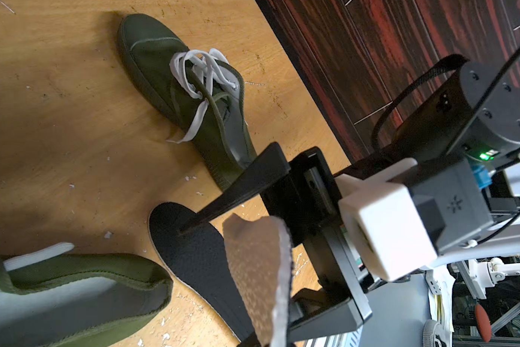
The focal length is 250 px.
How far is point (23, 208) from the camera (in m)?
0.230
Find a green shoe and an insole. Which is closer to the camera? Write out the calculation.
Green shoe: pixel (189, 83), depth ≈ 29.1 cm
Insole: pixel (192, 254), depth ≈ 32.2 cm
Compare the depths: 29.1 < 32.2
Closer to the camera: green shoe
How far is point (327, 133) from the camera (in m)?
0.682
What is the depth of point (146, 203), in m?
0.306
